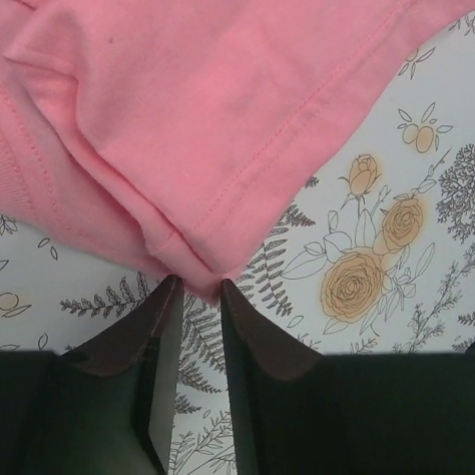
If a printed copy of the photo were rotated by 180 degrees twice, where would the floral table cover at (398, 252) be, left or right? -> right
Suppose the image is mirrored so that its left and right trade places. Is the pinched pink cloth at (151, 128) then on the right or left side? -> right
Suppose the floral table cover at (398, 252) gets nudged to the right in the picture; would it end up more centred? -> no
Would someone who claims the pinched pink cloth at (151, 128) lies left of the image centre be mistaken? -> no
